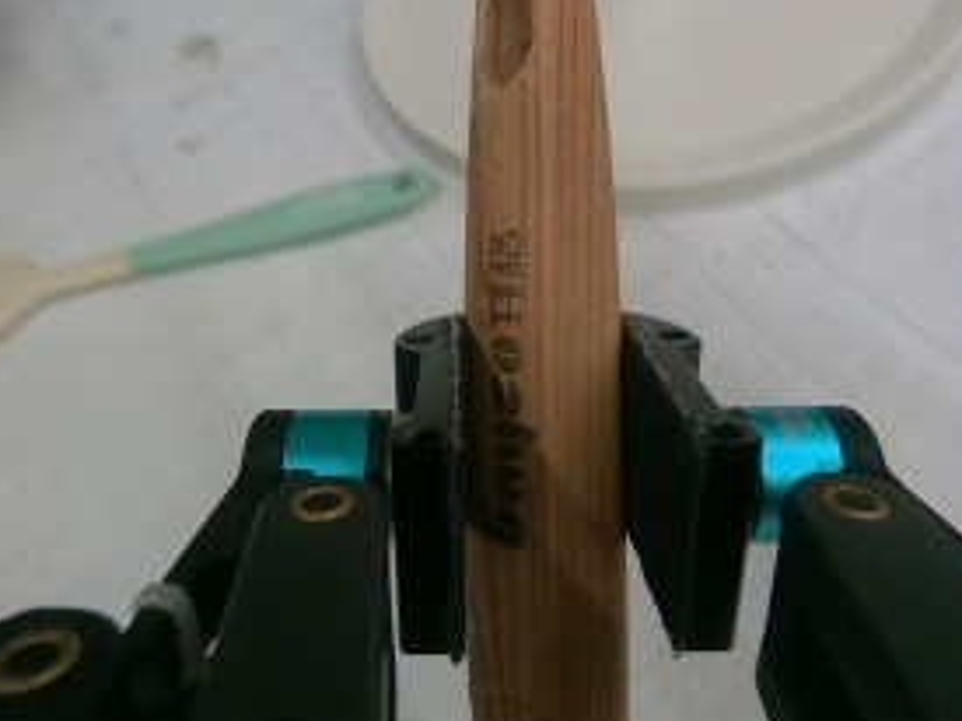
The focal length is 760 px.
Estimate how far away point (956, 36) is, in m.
0.210
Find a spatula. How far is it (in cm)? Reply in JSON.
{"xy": [141, 267], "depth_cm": 25.7}
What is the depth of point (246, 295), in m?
0.241
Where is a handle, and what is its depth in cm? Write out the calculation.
Pixel: (543, 285)
Edges: (473, 354), (617, 352)
Apparent size = √((617 - 473)² + (354 - 352)²) = 144 px
Actual size ≈ 1.8 cm
Distance = focal length · actual size / apparent size = 760 · 1.8 / 144 = 9.5 cm
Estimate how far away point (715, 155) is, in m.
0.212
